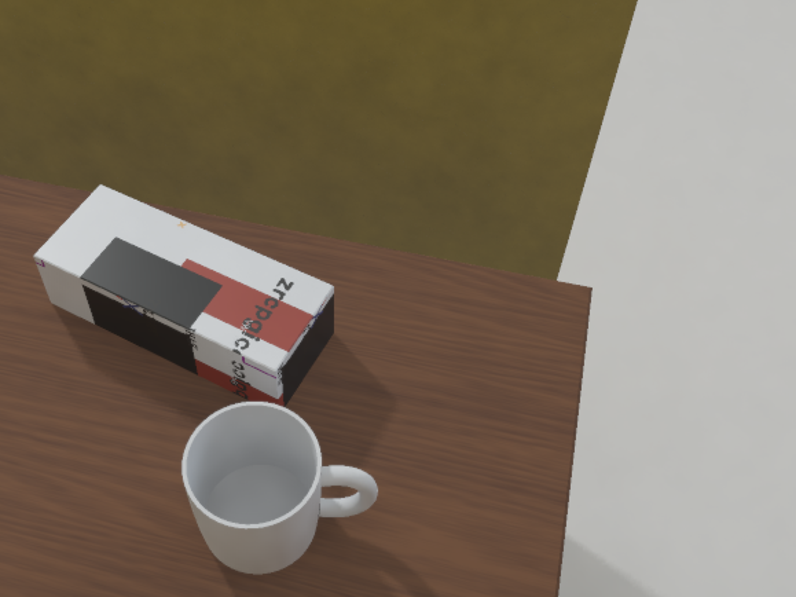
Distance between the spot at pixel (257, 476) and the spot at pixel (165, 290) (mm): 121 millimetres
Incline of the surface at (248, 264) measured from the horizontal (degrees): 0 degrees
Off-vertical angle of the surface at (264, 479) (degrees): 90 degrees
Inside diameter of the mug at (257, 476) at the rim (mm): 66 millimetres
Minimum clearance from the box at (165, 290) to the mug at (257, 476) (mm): 30 millimetres
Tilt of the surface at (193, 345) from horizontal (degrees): 90 degrees
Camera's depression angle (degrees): 53 degrees
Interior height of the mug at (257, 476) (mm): 62 millimetres
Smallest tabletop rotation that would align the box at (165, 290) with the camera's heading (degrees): 68 degrees
